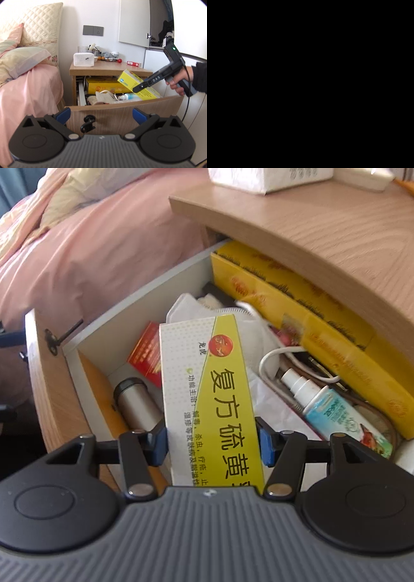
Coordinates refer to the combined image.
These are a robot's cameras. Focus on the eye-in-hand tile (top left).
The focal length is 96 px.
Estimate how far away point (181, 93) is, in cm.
24.5
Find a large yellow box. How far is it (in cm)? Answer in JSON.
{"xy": [106, 85], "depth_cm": 41.6}
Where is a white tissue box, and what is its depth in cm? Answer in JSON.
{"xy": [83, 59], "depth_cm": 39.7}
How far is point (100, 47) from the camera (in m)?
0.789
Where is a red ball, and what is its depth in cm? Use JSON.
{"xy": [120, 60], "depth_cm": 64.1}
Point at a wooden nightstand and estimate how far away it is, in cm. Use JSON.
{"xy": [107, 68], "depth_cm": 40.7}
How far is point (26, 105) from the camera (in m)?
0.166
